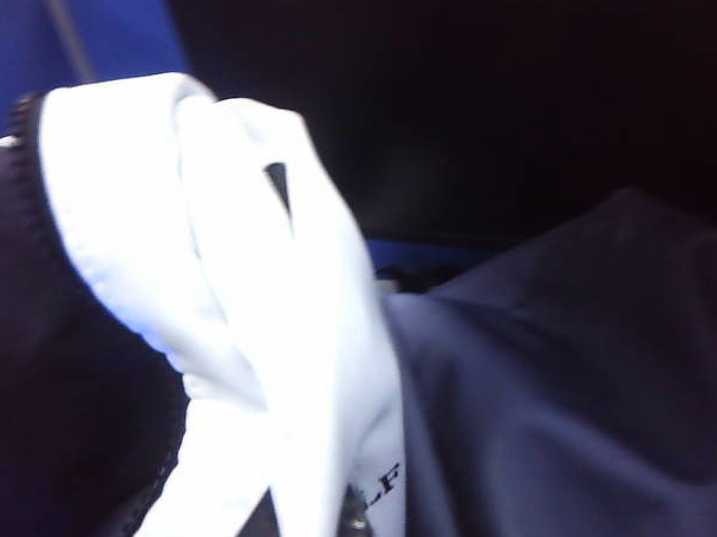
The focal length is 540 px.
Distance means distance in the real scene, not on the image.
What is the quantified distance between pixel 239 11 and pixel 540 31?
0.690ft

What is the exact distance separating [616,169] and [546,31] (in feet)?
0.29

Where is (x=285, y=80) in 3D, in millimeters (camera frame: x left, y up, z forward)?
(54, 139, 398)

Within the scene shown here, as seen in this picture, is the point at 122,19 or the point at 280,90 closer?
the point at 280,90

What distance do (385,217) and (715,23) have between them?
23.9 cm

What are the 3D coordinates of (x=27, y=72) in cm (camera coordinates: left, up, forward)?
(44.2, 26.2, 72.1)

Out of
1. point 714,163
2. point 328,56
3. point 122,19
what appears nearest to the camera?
point 714,163

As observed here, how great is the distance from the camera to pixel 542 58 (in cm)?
30.7

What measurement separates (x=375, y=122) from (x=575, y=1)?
14.5 cm

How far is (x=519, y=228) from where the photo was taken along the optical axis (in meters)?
0.37

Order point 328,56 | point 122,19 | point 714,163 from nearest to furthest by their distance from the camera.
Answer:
point 714,163
point 328,56
point 122,19

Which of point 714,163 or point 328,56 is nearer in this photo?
point 714,163

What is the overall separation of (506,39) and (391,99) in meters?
0.09

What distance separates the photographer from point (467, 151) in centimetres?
35.9

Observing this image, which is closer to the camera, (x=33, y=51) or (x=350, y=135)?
(x=350, y=135)

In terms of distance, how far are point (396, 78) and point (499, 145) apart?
0.08 metres

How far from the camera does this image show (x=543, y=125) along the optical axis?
0.33 metres

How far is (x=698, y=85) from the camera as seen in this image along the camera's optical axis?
27.9 centimetres

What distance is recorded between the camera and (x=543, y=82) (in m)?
0.31

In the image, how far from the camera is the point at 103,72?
0.77 m

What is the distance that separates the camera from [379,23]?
1.121 ft

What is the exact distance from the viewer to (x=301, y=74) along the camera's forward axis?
0.39 meters

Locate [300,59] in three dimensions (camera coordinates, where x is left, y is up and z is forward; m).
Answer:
(0.041, 0.149, 0.383)
